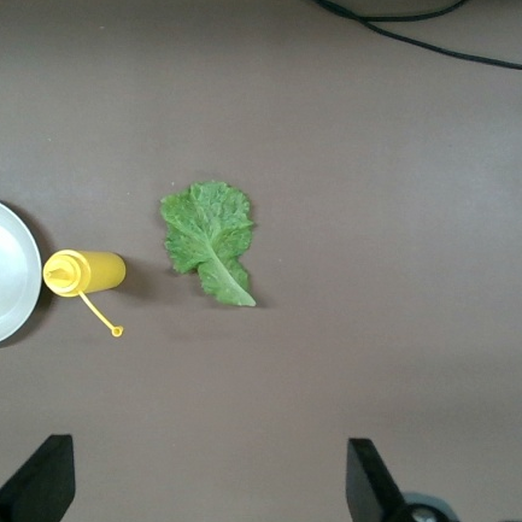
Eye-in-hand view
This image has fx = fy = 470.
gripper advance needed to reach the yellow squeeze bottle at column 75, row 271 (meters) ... 0.259
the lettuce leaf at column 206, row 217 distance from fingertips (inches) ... 17.4
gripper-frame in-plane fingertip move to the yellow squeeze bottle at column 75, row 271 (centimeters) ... left 13.8; up 3.7
